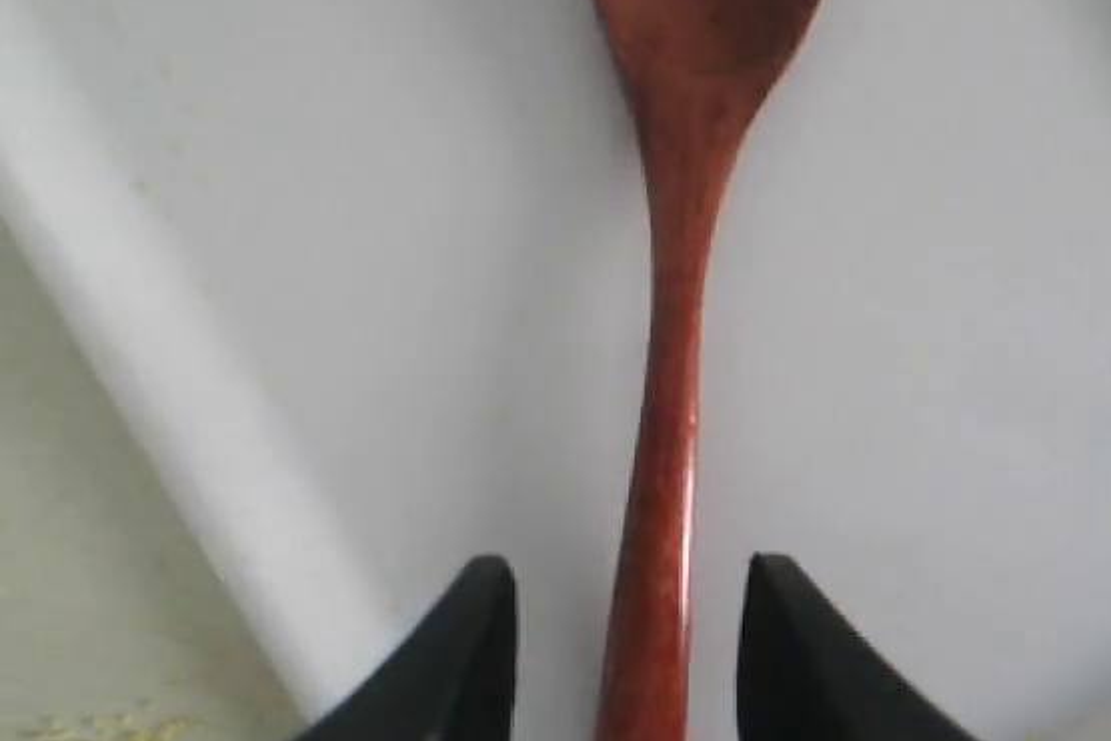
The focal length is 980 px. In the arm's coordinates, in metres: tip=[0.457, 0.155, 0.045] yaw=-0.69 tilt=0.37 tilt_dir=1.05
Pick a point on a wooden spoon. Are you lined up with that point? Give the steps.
Wooden spoon: at (705, 7)
Spot straight below the gripper: (641, 569)
Gap right in the picture ≈ 0.008 m
Gap up in the picture ≈ 0.087 m
Picture right, in the arm's axes = (cos(yaw), sin(yaw)) = (cos(-0.69), sin(-0.69)) = (0.771, -0.637)
Picture up, in the arm's axes = (-sin(yaw), cos(yaw)) = (0.637, 0.771)
Move = gap right × picture right + gap up × picture up = 0.008 × (0.771, -0.637) + 0.087 × (0.637, 0.771) = (0.062, 0.062) m
Target = tip + move = (0.457, 0.155) + (0.062, 0.062) = (0.519, 0.217) m
Distance to move = √(0.062² + 0.062²) = 0.088 m
Lined up (within 0.02 m)? 0.088 ≥ 0.02, so no
